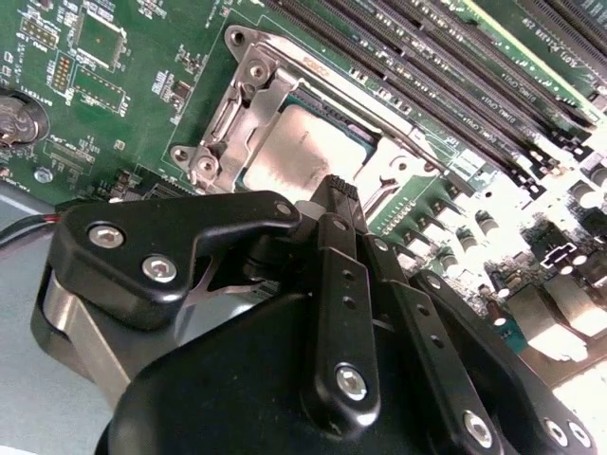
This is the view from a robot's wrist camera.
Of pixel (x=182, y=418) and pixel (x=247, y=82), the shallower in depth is pixel (x=182, y=418).
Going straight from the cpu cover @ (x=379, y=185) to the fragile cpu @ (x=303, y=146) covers 0.038 m.
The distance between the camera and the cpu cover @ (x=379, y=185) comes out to 0.164 m.
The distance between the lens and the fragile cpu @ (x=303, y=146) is 0.153 m.
